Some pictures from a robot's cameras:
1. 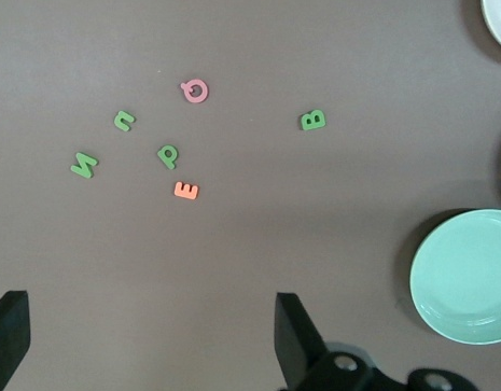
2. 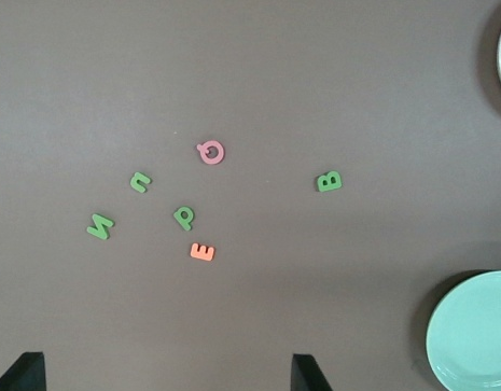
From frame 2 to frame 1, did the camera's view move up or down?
down
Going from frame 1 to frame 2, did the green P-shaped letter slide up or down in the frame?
down
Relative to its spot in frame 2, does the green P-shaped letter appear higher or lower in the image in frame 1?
higher
